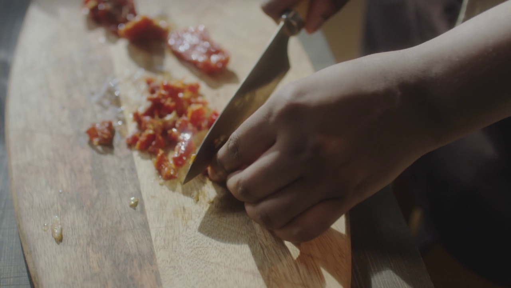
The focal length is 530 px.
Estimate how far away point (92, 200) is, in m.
0.365
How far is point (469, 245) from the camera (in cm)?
42.0
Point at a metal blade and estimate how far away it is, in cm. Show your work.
Location: (246, 98)
Edge pixels: (186, 182), (292, 33)
Size in the image = √((292 − 186)² + (182 − 33)²) = 183 px
Actual size ≈ 13.0 cm
Distance = focal length × actual size ÷ size in the image = 530 × 13.0 ÷ 183 = 37.7 cm
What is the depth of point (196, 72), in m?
0.457
